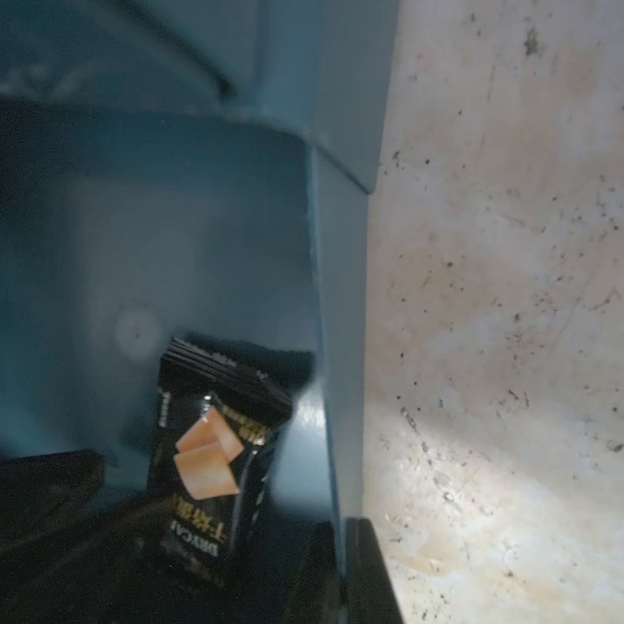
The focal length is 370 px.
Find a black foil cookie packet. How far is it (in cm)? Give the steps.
Pixel: (225, 410)
Edges: (166, 572), (234, 361)
Size in the image = sqrt((234 - 166)^2 + (572 - 361)^2) = 222 px
Actual size: about 8.0 cm
Distance from the camera = focal length * actual size / size in the image = 370 * 8.0 / 222 = 13.3 cm
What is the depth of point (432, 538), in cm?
13.5
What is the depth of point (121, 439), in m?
0.15
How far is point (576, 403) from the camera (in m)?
0.11
